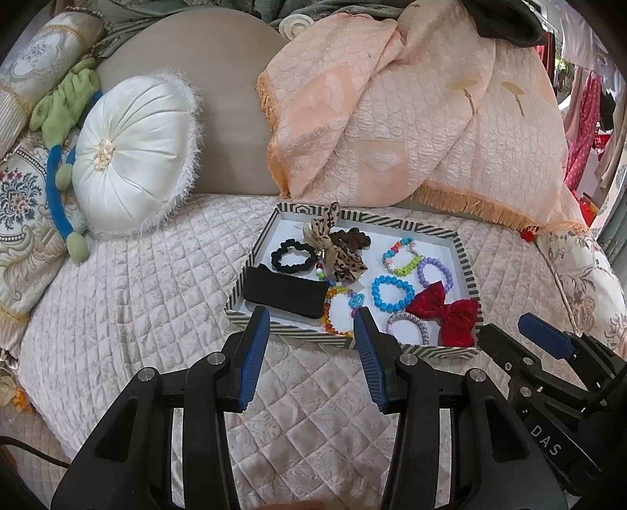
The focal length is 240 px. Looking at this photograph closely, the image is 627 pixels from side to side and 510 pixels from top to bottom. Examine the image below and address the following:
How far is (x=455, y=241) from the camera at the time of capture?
0.373m

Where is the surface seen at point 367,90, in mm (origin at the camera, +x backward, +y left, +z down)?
(-371, -109, -316)

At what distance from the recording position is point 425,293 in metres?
0.310

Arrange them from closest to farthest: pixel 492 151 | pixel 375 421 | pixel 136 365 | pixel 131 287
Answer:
pixel 375 421 → pixel 136 365 → pixel 131 287 → pixel 492 151

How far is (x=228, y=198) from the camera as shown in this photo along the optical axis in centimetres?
53.2

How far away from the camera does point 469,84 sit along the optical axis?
1.024 ft

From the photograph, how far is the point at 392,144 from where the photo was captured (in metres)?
0.393

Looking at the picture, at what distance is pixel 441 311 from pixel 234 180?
1.651ft

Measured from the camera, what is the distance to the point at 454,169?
0.387 metres

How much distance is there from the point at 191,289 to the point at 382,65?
535 mm

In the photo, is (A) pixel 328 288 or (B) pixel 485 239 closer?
(A) pixel 328 288

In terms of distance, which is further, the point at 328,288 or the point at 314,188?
the point at 314,188

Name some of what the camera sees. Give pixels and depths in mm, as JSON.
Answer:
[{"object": "leopard-print bow", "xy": [341, 263], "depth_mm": 328}, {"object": "peach fringed throw", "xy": [392, 118], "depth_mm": 375}, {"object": "white round cushion", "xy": [133, 157], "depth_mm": 342}, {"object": "black pouch", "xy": [286, 290], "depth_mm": 300}, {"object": "striped tray", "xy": [372, 222], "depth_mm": 405}, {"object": "black scrunchie", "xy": [276, 259], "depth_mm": 360}]

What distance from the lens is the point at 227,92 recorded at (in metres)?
0.405

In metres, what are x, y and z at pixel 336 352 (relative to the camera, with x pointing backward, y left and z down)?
(-0.271, -0.032, 0.112)

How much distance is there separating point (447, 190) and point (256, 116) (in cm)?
41.7

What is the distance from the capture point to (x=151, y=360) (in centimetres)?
24.6

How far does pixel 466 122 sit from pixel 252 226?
0.458 meters
